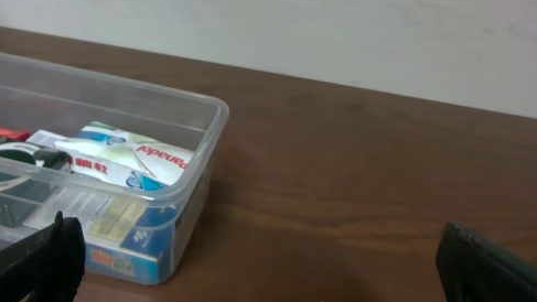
Prompt: How far ahead along the tool axis is the container at (22,93) from the TCP? Roughly is fine.
Response: 252 millimeters

Prompt: How far do I need to slide sideways to line up with the container at (22,93)? Roughly is fine.
Response: 234 millimeters to the left

